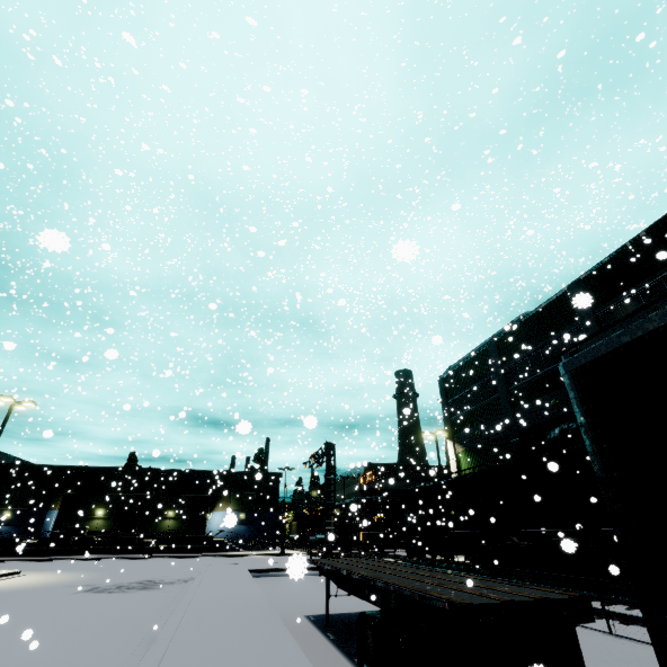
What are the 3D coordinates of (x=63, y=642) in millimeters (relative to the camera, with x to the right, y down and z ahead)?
(-6398, 7375, 8939)

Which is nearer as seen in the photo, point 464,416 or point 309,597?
point 309,597

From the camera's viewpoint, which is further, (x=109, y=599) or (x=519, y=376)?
(x=519, y=376)

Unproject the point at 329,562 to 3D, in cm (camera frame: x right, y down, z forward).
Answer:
(-8, 729, 1164)

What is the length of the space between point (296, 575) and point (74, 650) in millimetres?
9488

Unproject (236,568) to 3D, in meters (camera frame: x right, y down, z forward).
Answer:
(-6.32, 15.47, 24.27)

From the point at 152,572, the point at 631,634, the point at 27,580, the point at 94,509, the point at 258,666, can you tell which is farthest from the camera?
the point at 94,509

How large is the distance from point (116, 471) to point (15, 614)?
48056 millimetres

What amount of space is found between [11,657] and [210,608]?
471 cm

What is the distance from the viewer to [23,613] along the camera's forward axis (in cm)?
1240

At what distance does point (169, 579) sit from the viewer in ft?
69.3

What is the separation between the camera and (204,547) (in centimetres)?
4409

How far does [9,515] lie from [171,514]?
22.4 meters

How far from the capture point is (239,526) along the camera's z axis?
2181 inches

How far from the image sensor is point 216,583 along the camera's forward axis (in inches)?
672

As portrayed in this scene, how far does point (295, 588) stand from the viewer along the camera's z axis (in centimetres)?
1868

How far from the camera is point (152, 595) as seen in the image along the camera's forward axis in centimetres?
1569

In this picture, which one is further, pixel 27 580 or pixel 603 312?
pixel 27 580

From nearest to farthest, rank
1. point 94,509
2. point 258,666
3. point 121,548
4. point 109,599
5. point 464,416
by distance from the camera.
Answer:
1. point 258,666
2. point 109,599
3. point 464,416
4. point 121,548
5. point 94,509

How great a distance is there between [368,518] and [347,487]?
1279 cm

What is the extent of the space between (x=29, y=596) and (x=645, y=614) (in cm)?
2195

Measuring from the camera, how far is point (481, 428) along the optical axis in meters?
26.5

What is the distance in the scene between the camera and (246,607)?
36.9ft
